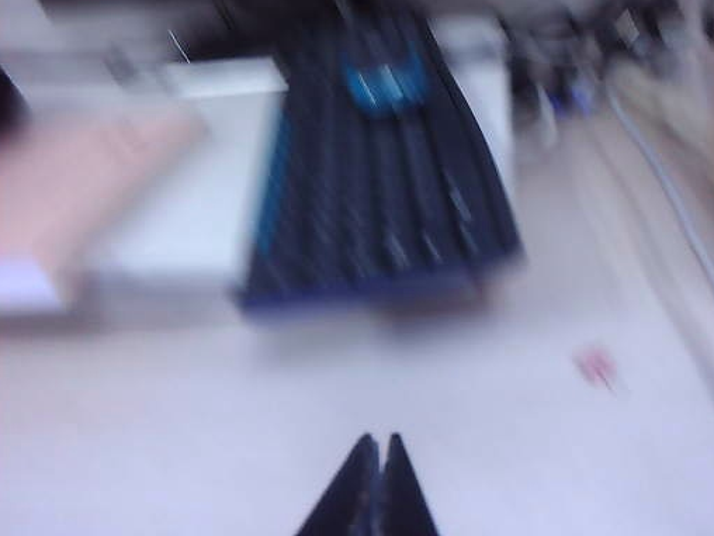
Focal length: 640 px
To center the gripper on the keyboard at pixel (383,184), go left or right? left
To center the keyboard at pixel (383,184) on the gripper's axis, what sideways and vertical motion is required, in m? 0.033 to the left, 0.108 down
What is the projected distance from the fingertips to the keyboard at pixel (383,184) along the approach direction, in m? 0.260
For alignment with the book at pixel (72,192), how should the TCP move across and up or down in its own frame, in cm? 25.6 to the left, 14.8 down
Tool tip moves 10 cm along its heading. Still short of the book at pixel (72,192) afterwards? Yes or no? yes
